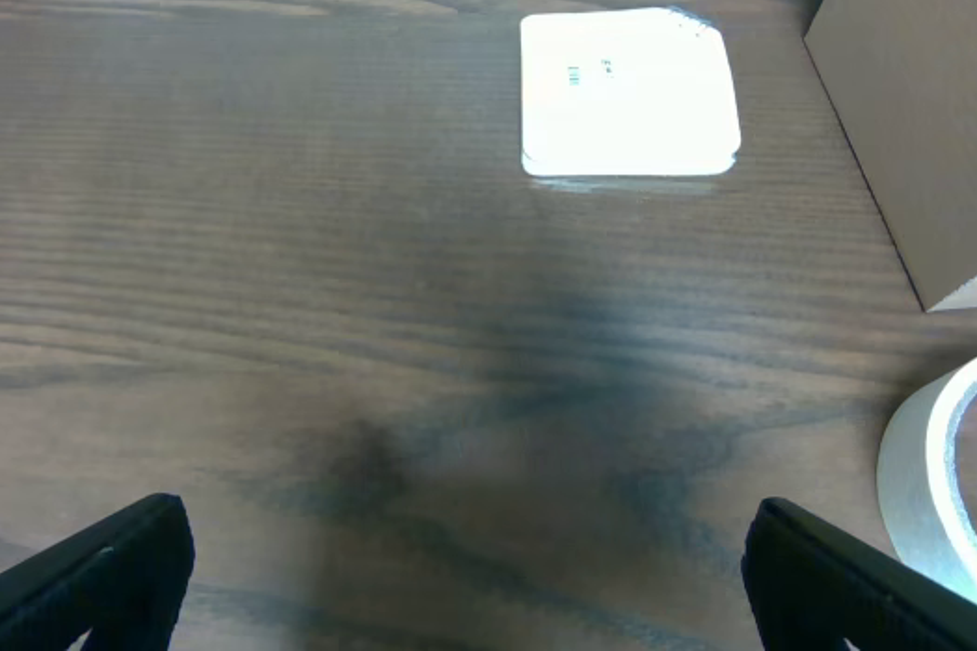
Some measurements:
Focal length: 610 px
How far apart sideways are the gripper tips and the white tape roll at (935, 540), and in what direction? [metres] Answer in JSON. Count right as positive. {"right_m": 0.124}
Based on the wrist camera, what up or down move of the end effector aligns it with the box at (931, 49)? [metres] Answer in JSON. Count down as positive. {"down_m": -0.065}
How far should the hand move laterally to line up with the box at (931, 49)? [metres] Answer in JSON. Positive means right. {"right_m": 0.145}
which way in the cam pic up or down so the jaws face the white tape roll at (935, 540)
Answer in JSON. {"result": "down"}
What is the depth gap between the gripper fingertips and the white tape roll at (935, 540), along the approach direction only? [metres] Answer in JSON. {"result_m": 0.044}
